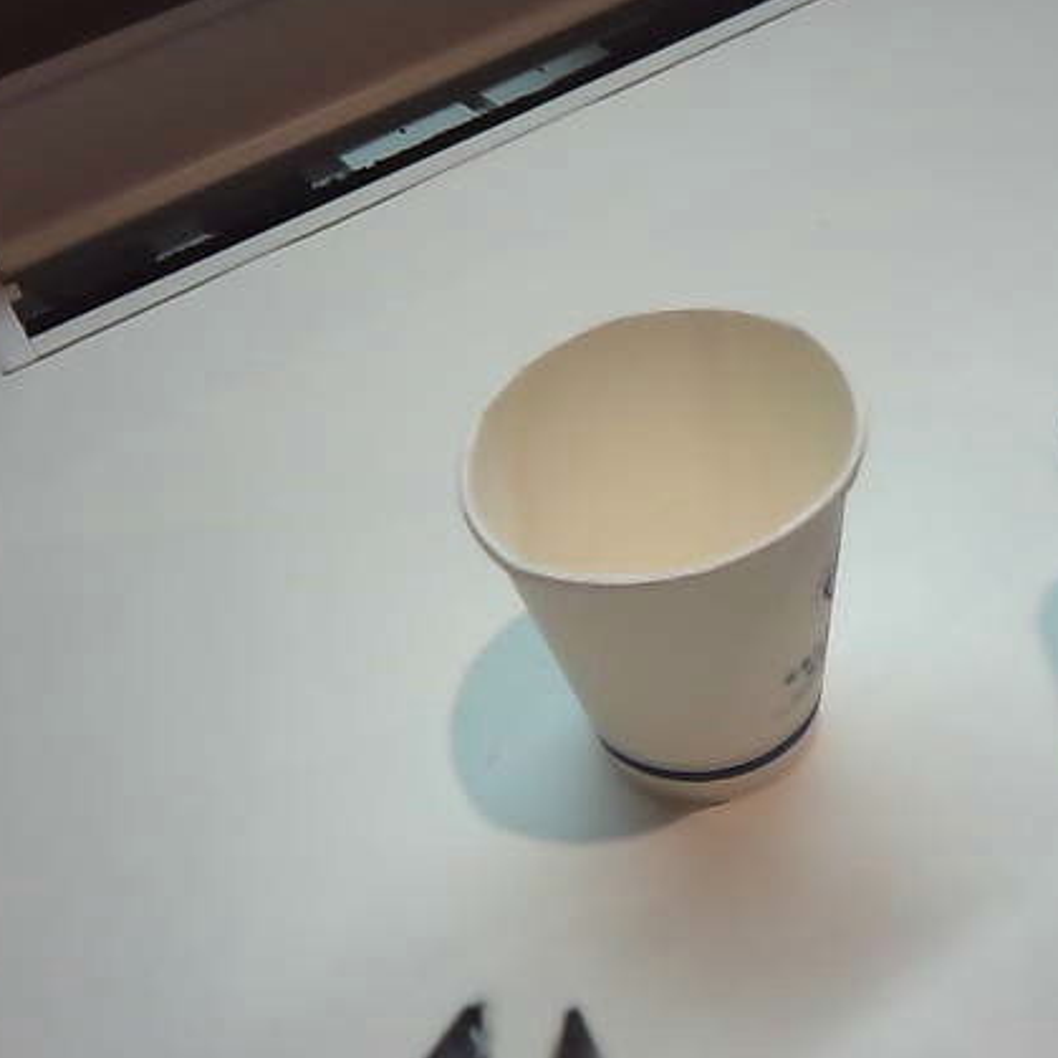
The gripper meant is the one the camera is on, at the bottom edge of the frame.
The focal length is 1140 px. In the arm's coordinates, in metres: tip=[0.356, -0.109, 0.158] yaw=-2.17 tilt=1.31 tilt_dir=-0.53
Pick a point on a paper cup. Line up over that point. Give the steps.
Paper cup: at (662, 468)
Going straight down, the gripper lands: below the picture
Gap right in the picture ~ 0.001 m
Gap up in the picture ~ 0.152 m
Picture right, in the arm's axes = (cos(yaw), sin(yaw)) = (cos(-2.17), sin(-2.17)) = (-0.564, -0.826)
Picture up, in the arm's axes = (-sin(yaw), cos(yaw)) = (0.826, -0.564)
Move = gap right * picture right + gap up * picture up = 0.001 * (-0.564, -0.826) + 0.152 * (0.826, -0.564) = (0.125, -0.087) m
New position = tip + move = (0.356, -0.109) + (0.125, -0.087) = (0.481, -0.196) m
Length of the move = sqrt(0.125**2 + (-0.087)**2) = 0.152 m
Lined up before moving (within 0.02 m)? 0.152 >= 0.02, so no
